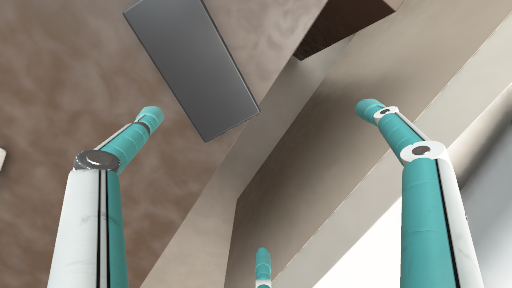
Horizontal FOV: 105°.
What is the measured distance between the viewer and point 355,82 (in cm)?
60.0

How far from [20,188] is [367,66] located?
31.46 inches

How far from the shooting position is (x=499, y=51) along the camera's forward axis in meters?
0.267

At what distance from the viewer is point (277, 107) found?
1.030 meters

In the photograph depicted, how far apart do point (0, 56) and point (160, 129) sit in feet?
0.680

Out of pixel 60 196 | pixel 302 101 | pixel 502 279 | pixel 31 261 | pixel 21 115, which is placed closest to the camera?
pixel 502 279

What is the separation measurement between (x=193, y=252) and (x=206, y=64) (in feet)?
4.455

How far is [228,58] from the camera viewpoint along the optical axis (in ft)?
0.797

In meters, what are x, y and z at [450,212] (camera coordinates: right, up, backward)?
(0.052, -0.018, -0.054)

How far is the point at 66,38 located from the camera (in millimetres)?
242

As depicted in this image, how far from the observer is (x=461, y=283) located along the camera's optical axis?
4.1 cm

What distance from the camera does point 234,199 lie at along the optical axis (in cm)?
118.0

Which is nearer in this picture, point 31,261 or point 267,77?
point 267,77

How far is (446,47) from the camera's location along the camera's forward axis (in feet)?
1.164

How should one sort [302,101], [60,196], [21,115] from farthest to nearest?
1. [302,101]
2. [60,196]
3. [21,115]

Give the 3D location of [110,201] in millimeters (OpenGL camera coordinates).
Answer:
(-47, -19, -65)

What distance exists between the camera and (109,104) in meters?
0.265

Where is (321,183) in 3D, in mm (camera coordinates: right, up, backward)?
(152, -92, -462)

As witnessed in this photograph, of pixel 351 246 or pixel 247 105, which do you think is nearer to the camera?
pixel 247 105

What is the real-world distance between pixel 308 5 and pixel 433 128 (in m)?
0.247

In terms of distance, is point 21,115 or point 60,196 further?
point 60,196

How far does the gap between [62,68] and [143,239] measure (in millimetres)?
270

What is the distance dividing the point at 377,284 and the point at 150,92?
44.7 cm
